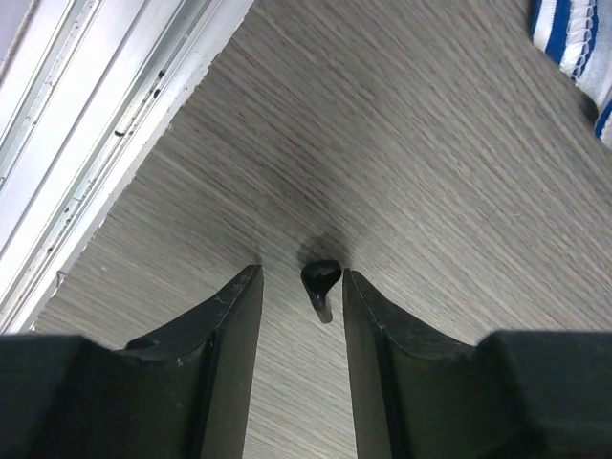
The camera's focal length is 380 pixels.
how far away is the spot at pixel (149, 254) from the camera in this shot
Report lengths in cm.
I'd say 14.7cm.
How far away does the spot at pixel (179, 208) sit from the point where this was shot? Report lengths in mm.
139mm from the camera.
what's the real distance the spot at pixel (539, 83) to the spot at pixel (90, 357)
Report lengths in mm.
roughly 144mm
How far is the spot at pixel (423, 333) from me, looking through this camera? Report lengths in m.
Close to 0.082m.
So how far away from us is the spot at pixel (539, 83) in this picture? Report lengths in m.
The depth is 0.122m.
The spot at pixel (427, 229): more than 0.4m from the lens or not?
no
